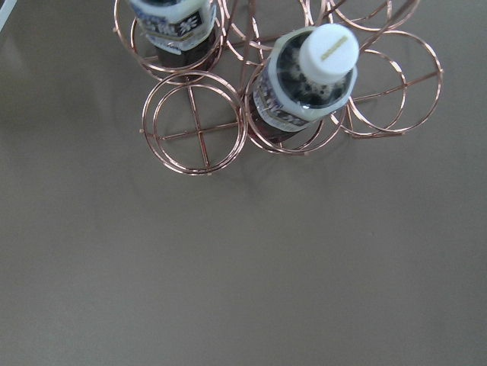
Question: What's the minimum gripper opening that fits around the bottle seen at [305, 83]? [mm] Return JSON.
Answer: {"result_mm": 64}

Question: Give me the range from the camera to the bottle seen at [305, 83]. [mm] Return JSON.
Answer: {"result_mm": 240}

